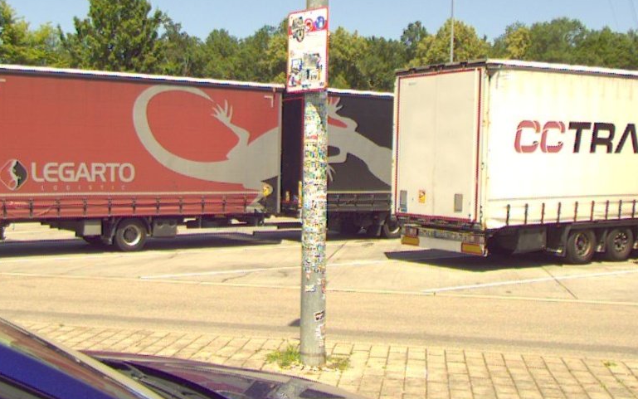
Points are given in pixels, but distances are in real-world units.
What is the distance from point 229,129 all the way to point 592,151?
8.27 meters

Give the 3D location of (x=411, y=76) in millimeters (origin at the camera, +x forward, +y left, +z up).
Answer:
(17787, -1890, 2495)

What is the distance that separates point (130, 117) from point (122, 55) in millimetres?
25806

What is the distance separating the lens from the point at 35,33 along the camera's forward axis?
4163cm

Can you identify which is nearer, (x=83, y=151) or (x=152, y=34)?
(x=83, y=151)

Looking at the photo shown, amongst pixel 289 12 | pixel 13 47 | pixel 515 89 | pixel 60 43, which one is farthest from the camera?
pixel 60 43

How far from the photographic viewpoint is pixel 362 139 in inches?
909

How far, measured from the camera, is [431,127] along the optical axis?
17318 millimetres

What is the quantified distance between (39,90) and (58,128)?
899 millimetres

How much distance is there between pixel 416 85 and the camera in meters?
17.7

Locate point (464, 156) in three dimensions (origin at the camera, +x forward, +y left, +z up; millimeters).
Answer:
(16659, -2788, 807)

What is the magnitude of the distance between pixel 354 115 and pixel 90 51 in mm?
24322

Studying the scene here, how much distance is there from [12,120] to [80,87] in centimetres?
173

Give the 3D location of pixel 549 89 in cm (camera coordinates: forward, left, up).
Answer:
(1757, -462, 216)

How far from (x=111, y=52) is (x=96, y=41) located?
3.09 meters

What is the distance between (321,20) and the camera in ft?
21.5

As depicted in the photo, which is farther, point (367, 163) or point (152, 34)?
point (152, 34)

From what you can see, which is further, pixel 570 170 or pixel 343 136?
pixel 343 136

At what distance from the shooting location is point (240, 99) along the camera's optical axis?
67.0 ft

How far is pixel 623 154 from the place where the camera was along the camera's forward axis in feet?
63.1

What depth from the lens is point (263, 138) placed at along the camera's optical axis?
2094cm

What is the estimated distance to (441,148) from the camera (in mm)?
17113

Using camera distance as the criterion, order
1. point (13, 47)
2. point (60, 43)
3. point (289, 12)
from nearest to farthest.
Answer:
point (289, 12)
point (13, 47)
point (60, 43)
